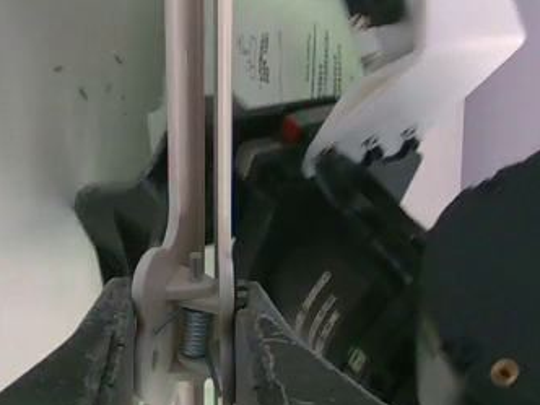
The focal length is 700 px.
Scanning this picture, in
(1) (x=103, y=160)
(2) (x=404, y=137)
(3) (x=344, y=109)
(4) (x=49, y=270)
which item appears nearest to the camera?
(3) (x=344, y=109)

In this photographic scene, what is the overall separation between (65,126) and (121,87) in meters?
0.042

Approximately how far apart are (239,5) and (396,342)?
0.249 m

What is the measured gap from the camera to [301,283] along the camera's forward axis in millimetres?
223

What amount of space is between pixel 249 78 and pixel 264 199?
0.207 metres

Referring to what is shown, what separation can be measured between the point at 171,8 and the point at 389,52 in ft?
0.263

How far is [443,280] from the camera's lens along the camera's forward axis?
0.455 ft

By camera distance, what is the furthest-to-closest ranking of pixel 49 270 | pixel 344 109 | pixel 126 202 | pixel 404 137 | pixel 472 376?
1. pixel 49 270
2. pixel 126 202
3. pixel 404 137
4. pixel 344 109
5. pixel 472 376

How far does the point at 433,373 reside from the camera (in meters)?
0.143

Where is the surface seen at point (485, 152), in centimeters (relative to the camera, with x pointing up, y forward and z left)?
(6.4, 92.2, -27.0)

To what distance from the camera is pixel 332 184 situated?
222 millimetres

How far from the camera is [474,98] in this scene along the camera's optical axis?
941 mm

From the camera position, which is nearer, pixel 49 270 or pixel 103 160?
pixel 49 270

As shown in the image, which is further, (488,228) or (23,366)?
(23,366)

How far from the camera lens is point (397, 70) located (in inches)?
7.71

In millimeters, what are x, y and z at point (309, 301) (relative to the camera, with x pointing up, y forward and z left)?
(-31, 220, -12)

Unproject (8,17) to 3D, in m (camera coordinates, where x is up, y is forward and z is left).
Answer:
(0.074, 0.268, 0.104)

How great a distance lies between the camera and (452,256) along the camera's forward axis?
14.1cm

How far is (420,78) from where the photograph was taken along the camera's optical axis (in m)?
0.200

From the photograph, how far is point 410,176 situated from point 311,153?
60 mm

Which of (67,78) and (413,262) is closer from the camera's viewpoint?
(413,262)

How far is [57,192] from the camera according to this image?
29.1 centimetres

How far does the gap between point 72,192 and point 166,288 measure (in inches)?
7.21
